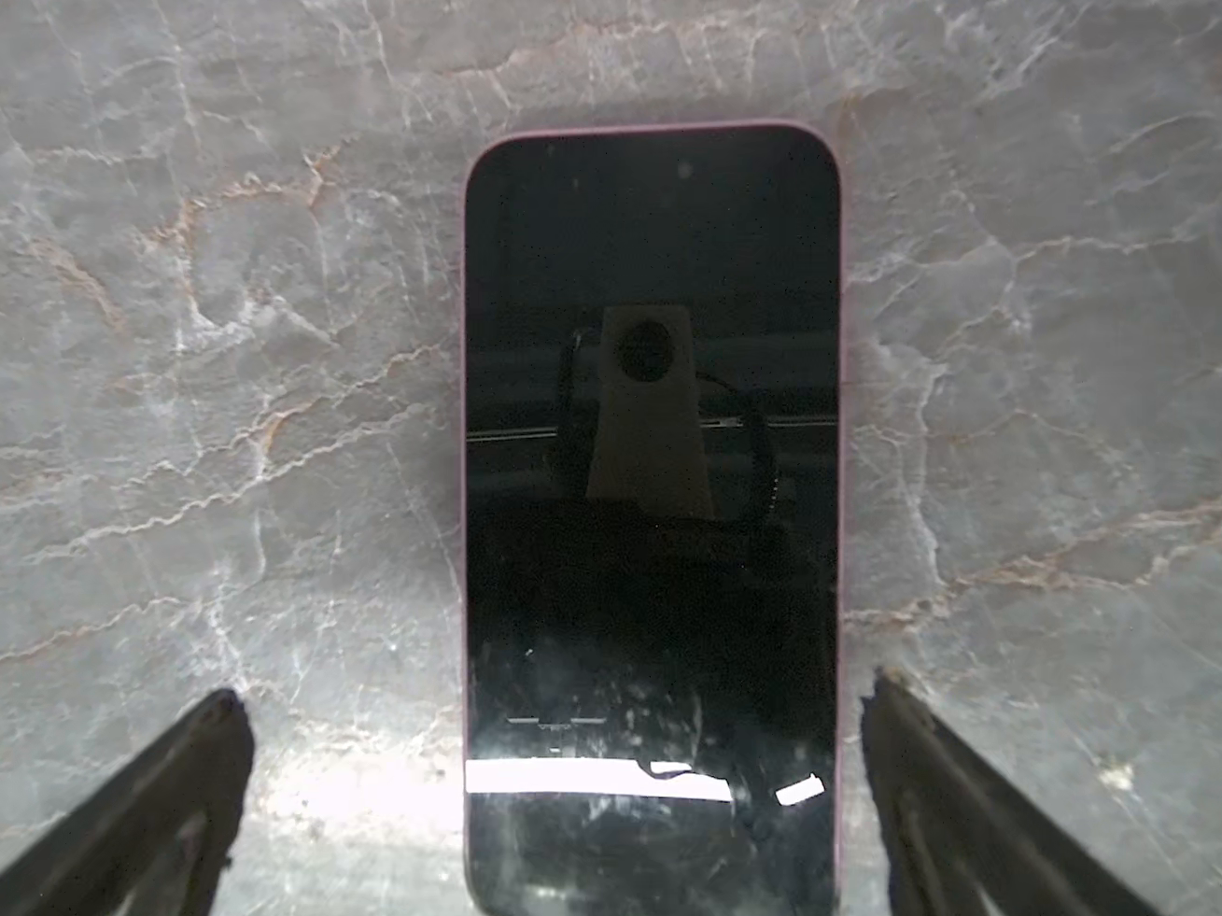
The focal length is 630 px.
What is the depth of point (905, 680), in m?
0.122
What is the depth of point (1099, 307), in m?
0.118
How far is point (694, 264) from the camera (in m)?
0.118
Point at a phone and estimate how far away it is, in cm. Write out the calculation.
Location: (650, 371)
Endpoints: (465, 534), (840, 534)
Span in the image = 840 - 465 = 375 px
True span ≈ 7.0 cm
Depth = focal length * true span / span in the image = 630 * 7.0 / 375 = 11.8 cm
